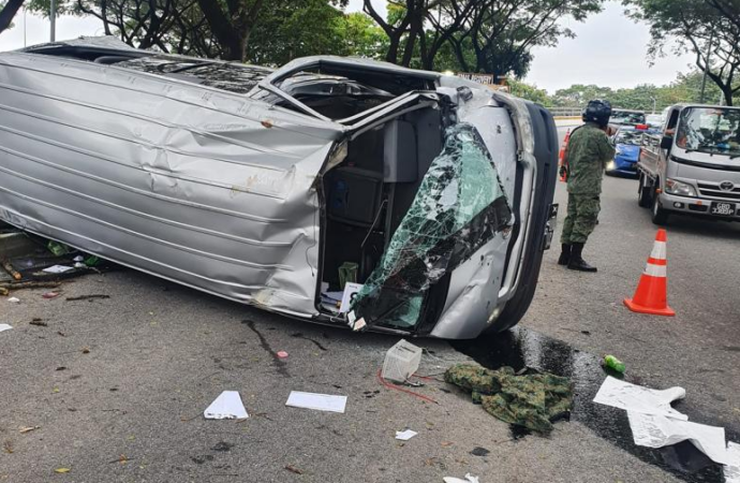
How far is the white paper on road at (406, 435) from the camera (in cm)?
348.8
